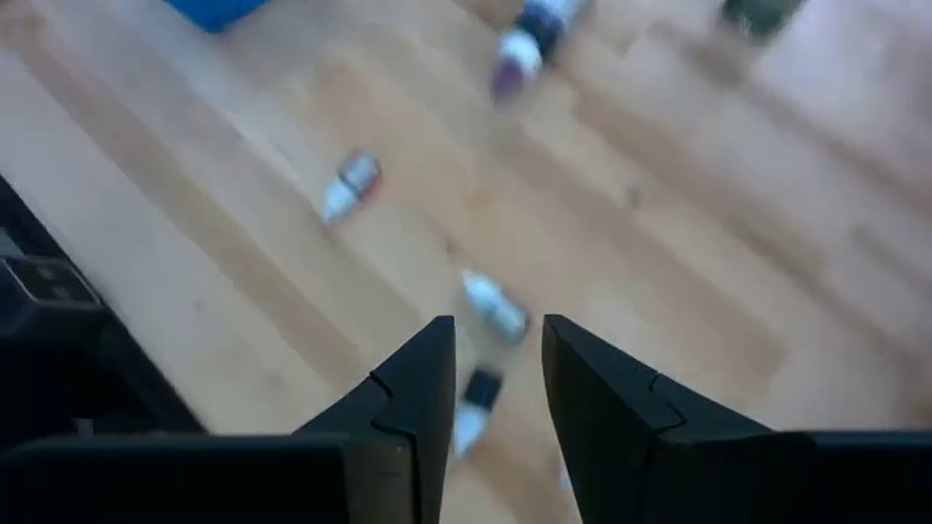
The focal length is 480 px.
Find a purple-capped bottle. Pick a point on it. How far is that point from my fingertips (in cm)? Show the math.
Where the fingertips would meet: at (509, 342), depth ≈ 10.9 cm
Purple-capped bottle: at (529, 42), depth ≈ 29.6 cm
Ahead = object depth - fingertip depth = 29.6 - 10.9 = 18.7 cm
Right of the fingertips ≈ 3.1 cm
Down from the fingertips ≈ -15.5 cm
Straight-line distance = √(ahead² + right² + down²) = √(18.7² + 3.1² + (-15.5)²) = 24.5 cm
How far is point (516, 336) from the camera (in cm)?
28.3
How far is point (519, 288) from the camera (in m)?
0.29
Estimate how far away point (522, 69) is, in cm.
30.0
